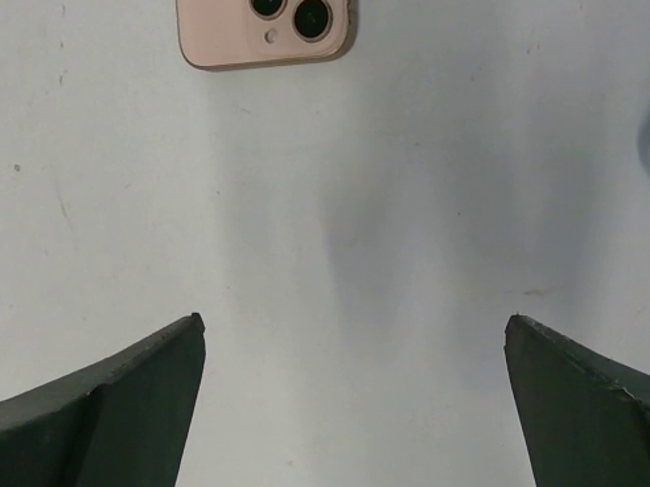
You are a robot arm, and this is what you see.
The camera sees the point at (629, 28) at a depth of 15.7 cm.
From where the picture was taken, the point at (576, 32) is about 16.3 cm away.
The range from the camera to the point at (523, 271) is 18.3 cm.
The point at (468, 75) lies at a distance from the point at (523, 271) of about 7.2 cm.
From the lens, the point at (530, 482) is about 19.6 cm away.
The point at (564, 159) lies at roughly 17.1 cm from the camera.
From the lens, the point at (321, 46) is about 19.1 cm away.
